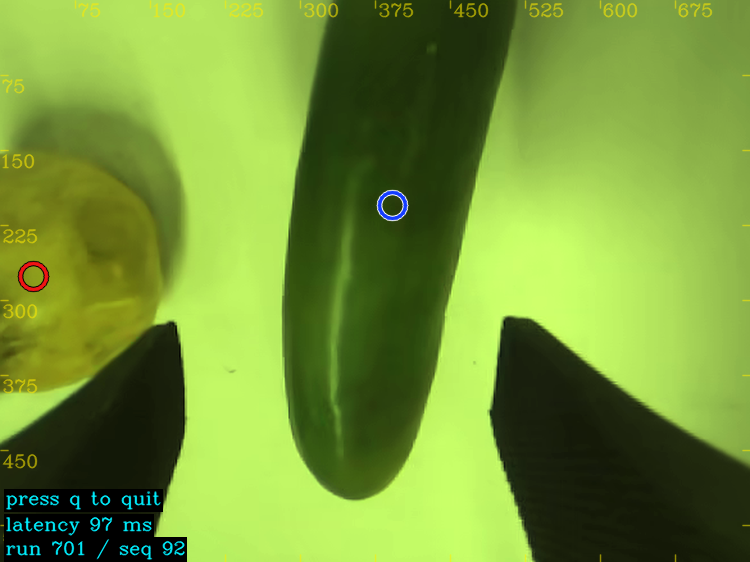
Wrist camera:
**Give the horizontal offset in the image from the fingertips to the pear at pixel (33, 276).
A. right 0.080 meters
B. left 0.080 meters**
B. left 0.080 meters

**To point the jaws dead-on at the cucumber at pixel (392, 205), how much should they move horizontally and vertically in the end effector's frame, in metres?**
right 0.014 meters / up 0.017 meters

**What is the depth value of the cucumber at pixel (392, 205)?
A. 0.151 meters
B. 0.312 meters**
A. 0.151 meters

